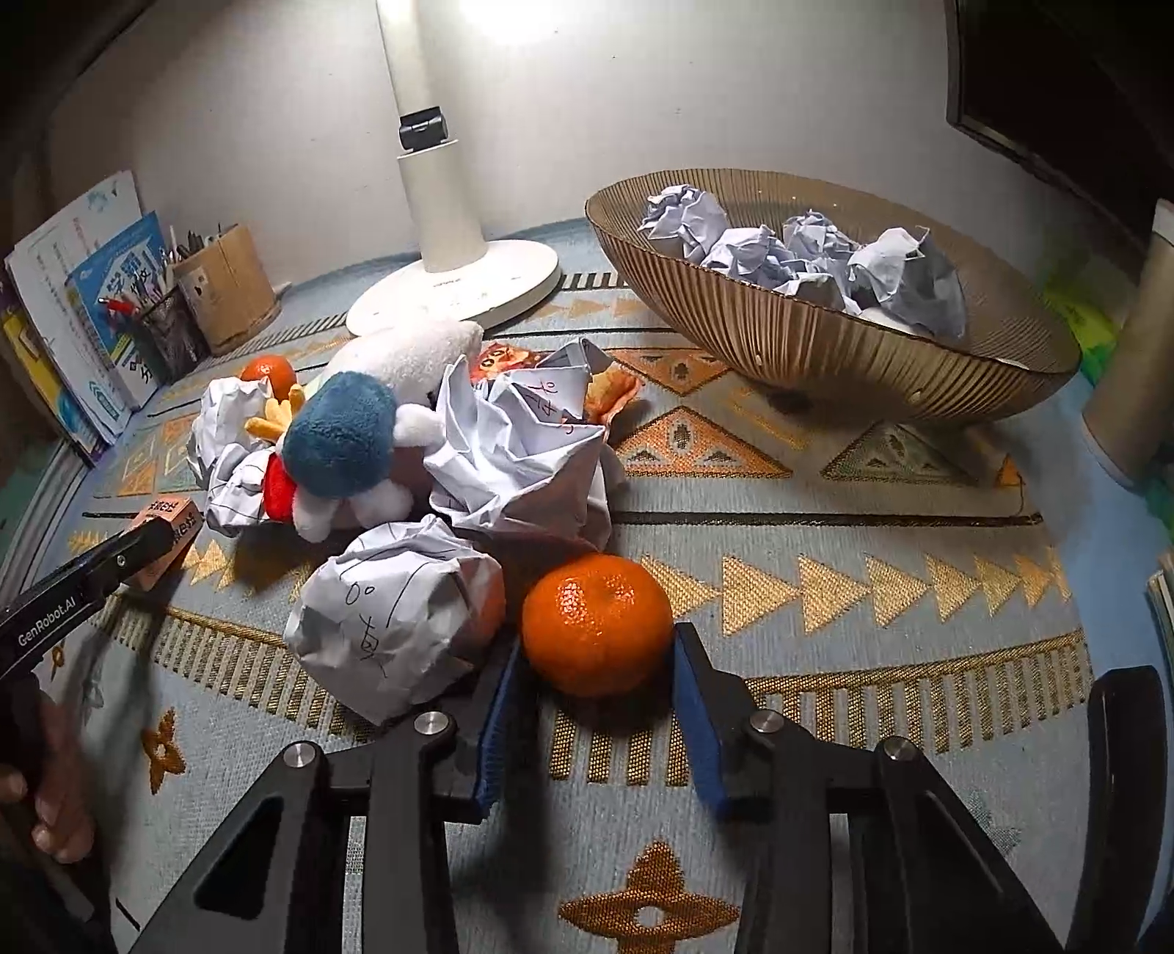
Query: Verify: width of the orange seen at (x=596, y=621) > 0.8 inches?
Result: yes
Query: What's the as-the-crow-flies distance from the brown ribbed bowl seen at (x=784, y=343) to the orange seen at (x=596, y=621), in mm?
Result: 100 millimetres
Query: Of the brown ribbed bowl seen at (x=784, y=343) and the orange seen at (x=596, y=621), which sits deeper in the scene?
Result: the brown ribbed bowl
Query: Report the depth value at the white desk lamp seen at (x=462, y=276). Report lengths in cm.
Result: 27.7 centimetres
